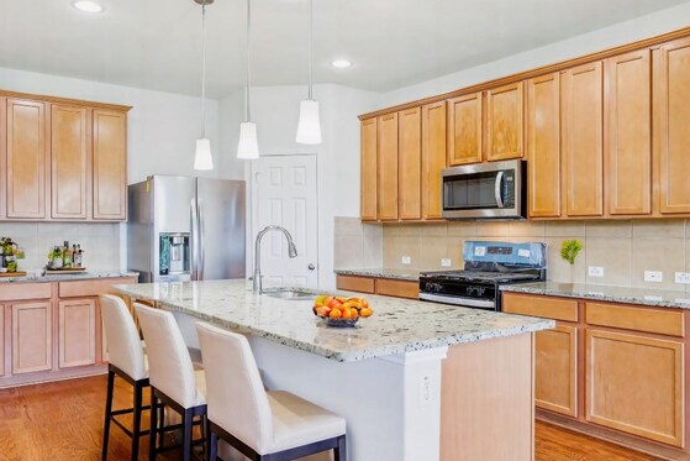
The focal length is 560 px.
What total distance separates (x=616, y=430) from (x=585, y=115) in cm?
197

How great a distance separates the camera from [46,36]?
4.14 meters

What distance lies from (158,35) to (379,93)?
2.40 meters

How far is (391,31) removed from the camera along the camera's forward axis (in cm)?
408

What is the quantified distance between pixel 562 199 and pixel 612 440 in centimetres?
156

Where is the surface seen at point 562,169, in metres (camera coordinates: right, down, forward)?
(1.49, -0.41, 3.90)

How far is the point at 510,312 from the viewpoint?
3.83m

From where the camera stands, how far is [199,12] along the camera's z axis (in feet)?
12.3

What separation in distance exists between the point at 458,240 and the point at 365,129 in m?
1.43

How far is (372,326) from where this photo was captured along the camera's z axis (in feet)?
6.97

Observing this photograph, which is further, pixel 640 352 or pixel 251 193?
pixel 251 193

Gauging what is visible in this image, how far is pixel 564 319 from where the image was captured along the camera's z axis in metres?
3.52

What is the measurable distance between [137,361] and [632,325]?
2.69m

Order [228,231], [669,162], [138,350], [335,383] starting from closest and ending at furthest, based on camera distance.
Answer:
[335,383] < [138,350] < [669,162] < [228,231]

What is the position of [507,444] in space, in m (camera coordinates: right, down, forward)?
(0.64, 0.84, 2.22)

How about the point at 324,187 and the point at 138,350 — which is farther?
the point at 324,187

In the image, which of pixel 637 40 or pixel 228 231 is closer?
pixel 637 40

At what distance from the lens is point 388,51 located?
451 cm

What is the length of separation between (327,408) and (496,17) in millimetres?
2856

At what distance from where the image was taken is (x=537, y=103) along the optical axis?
13.3 feet

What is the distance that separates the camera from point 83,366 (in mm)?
4794

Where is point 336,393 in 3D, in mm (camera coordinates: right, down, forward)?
(-34, 639, 2209)

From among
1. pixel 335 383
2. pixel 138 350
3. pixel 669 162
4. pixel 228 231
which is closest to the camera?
pixel 335 383
